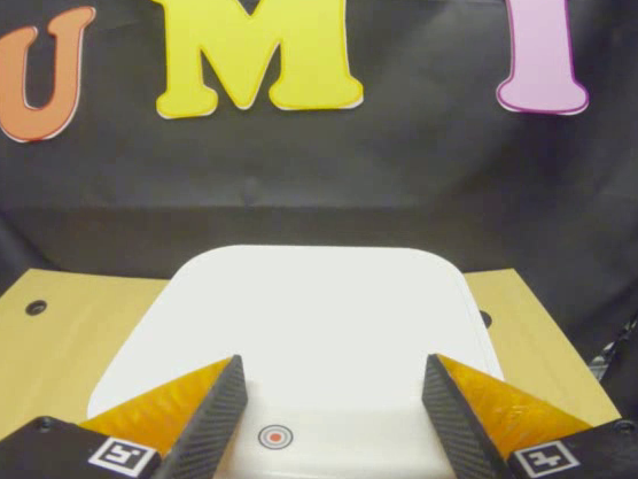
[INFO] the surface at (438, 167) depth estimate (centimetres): 57.6
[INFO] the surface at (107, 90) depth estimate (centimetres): 53.3
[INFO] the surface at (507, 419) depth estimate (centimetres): 9.7
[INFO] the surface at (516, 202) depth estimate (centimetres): 60.0
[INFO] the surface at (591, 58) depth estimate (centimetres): 41.7
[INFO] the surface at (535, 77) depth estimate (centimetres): 45.4
